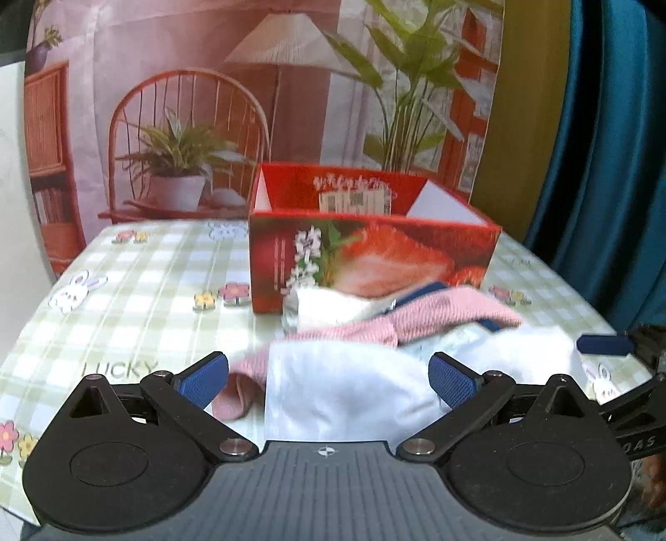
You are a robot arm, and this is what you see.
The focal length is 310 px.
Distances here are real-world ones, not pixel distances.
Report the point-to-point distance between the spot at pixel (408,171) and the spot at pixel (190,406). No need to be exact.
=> 0.69 m
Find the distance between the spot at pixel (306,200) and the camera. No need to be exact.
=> 0.52 m
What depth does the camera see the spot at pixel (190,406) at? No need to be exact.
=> 0.07 m
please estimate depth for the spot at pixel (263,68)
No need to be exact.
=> 0.52 m
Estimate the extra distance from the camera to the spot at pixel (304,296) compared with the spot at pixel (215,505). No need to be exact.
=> 0.27 m
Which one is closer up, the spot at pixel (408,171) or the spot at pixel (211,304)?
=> the spot at pixel (211,304)
